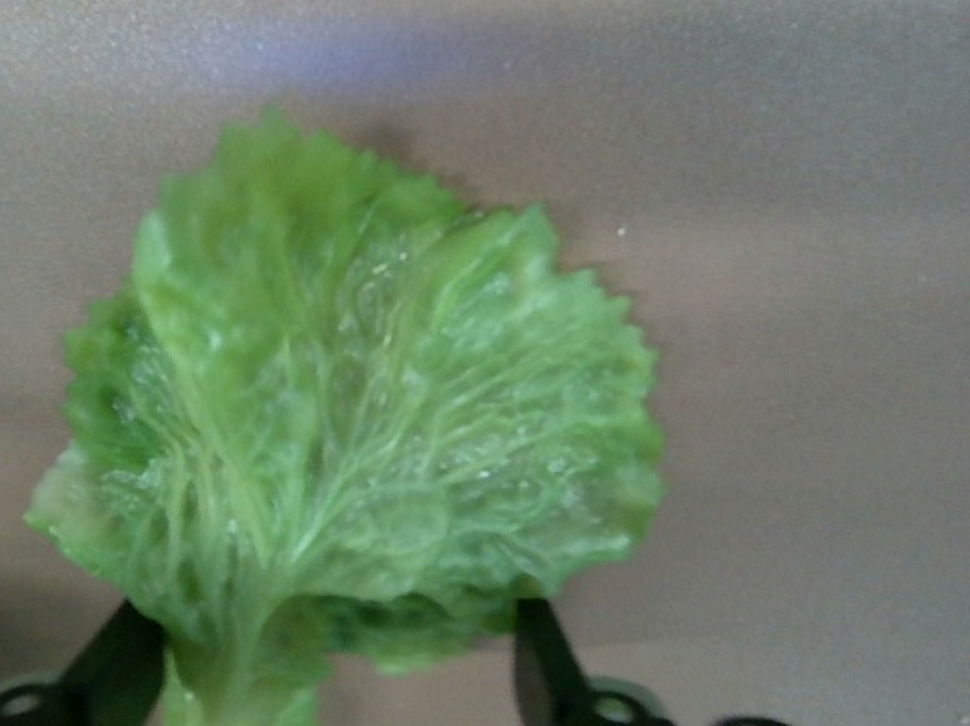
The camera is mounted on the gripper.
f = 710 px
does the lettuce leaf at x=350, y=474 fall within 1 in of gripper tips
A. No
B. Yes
A
